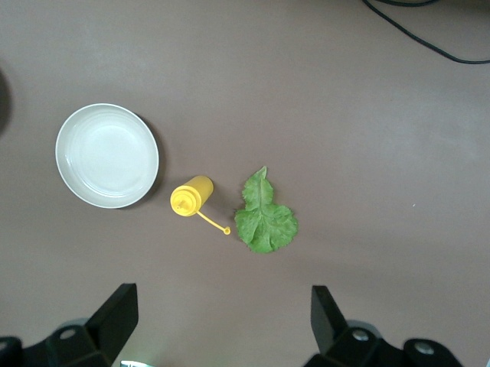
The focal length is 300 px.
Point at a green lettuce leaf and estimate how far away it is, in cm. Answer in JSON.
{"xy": [266, 223], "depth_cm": 57.8}
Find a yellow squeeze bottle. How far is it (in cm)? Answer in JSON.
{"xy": [187, 198], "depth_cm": 43.3}
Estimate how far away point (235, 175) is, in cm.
58.0
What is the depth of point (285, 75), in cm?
54.5
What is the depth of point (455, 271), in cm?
59.7
